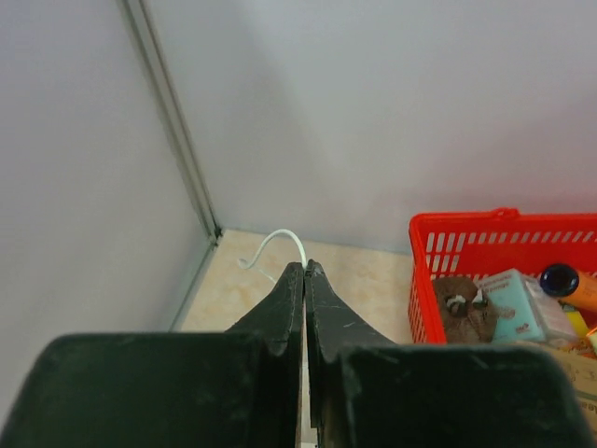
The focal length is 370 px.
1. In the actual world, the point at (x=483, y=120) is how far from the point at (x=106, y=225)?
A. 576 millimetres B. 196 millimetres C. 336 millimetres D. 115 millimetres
A.
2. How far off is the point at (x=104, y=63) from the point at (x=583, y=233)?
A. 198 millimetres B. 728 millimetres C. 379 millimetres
B.
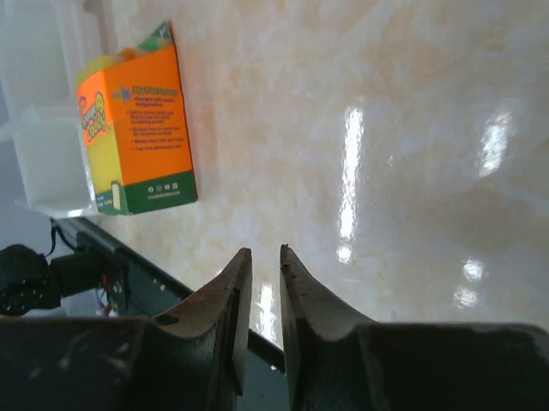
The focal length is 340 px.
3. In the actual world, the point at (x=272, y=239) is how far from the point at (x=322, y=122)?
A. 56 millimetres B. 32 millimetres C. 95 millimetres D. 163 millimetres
C.
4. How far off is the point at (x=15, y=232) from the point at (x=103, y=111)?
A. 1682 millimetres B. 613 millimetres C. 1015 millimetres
B.
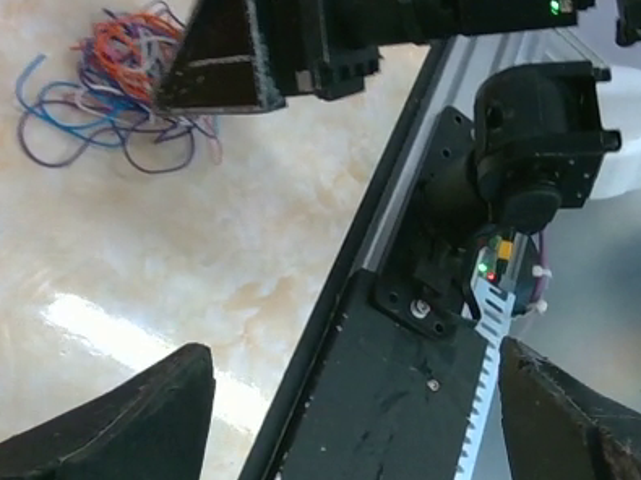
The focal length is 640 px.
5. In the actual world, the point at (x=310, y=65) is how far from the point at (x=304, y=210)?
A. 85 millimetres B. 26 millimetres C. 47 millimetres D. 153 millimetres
D.
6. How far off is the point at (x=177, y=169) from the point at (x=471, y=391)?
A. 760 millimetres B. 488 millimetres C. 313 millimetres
C.
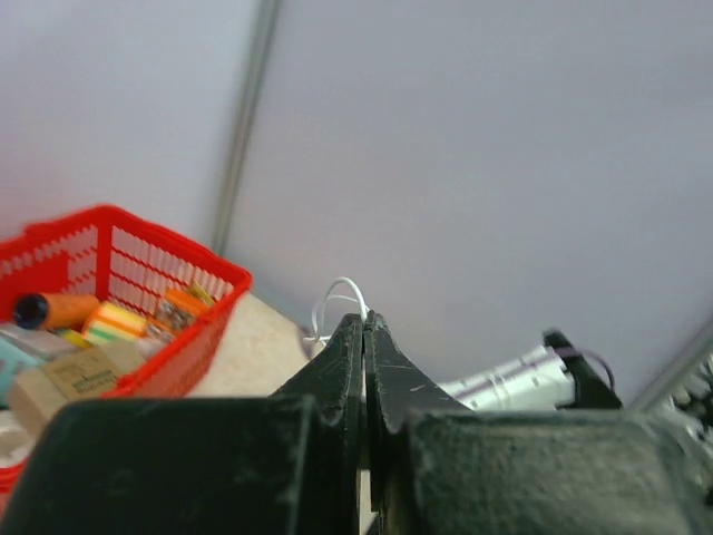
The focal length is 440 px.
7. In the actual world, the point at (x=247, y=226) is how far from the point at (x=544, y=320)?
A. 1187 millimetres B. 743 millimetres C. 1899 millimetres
B.
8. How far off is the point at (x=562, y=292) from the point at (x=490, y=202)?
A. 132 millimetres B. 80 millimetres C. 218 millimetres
C.
